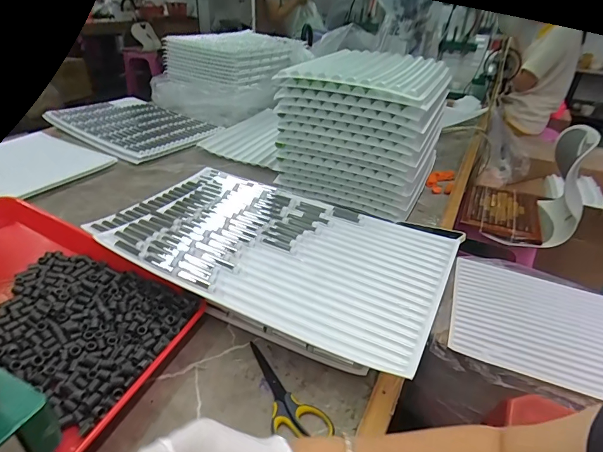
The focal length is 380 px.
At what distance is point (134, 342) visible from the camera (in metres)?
0.50

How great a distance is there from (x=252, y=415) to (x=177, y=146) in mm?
853

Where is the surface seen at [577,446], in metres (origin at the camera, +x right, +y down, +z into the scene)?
(0.201, 0.161, 0.276)

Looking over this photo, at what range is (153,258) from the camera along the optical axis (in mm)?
549

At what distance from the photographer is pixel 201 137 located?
117.1 centimetres

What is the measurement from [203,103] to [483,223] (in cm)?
103.5

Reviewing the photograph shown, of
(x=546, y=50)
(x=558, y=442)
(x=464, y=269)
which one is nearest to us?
(x=558, y=442)

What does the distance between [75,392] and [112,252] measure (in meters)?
0.20

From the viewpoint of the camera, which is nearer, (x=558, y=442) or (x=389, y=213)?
(x=558, y=442)

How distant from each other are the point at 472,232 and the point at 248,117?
865mm

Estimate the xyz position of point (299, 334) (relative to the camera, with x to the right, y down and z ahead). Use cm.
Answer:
(-0.2, 12.7, 44.5)

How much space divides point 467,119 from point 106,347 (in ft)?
5.03

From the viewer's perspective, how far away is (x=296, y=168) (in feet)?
2.85

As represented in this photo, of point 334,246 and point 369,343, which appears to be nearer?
point 369,343

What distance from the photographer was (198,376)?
18.99 inches

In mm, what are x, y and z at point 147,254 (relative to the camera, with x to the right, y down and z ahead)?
(-226, 42, 556)

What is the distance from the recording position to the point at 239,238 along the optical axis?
0.62 meters

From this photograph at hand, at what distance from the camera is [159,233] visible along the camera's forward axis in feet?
2.00

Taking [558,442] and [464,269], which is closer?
[558,442]

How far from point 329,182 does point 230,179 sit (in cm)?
22.1

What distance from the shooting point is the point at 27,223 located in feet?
2.00

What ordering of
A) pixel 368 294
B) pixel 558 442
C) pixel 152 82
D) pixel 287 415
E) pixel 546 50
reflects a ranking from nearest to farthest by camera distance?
pixel 558 442 → pixel 287 415 → pixel 368 294 → pixel 152 82 → pixel 546 50

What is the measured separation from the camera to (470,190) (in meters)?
1.47
